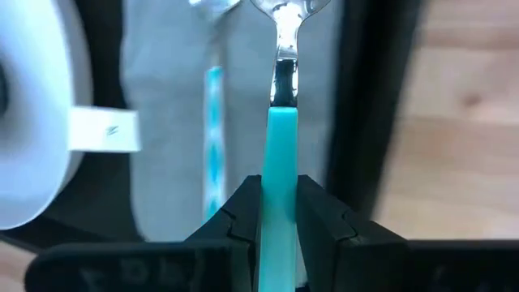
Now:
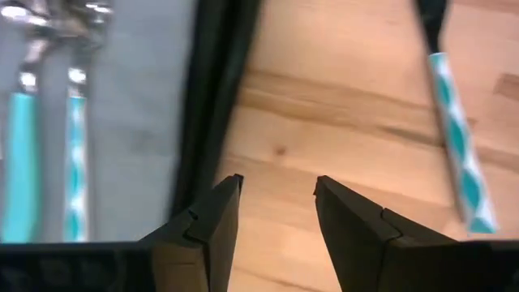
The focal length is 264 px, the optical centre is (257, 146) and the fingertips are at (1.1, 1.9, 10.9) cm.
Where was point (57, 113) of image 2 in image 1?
[195, 93]
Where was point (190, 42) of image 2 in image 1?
out of view
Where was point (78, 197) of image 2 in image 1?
[217, 182]
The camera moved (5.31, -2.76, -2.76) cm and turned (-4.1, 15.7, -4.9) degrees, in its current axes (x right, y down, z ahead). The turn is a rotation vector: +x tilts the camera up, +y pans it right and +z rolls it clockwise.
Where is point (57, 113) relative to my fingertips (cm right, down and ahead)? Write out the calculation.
In image 1: (195, 93)
Lens distortion: small
Corrected for the turn = (195, 93) rotated by (4.1, -15.7, 4.9) degrees = (116, 57)
Parallax in x = 116 − 57 = 59 px
Pixels from centre = 116 − 257 = -141 px
Depth = (focal length × move right − pixels from centre × move ahead) ÷ parallax = (264 × 5.31 − (-141) × (-2.76)) ÷ 59 = (1401.84 − 389.16) ÷ 59 = 1012.68 ÷ 59 = 17.2 cm
Right of the camera ≈ -13.2 cm
Down from the camera ≈ -2.2 cm
Offset = (right, down, depth) − fingertips = (-13.2, -2.2, 17.2) − (1.1, 1.9, 10.9) = (-14.3, -4.1, 6.3) cm
Would the fingertips close on that exact spot? no
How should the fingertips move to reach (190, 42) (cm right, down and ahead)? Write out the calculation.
In image 1: out of view, so can't triangulate
Depth ≈ 15.8 cm
Right of the camera = (x − centre x) × depth ÷ focal length = (190 − 257) × 15.8 ÷ 264 = -4.0 cm
Down from the camera = (y − centre y) × depth ÷ focal length = (42 − 146) × 15.8 ÷ 264 = -6.2 cm
Offset = (right, down, depth) − fingertips = (-4.0, -6.2, 15.8) − (1.1, 1.9, 10.9) = (-5.1, -8.1, 4.9) cm
Would the fingertips close on that exact spot? no
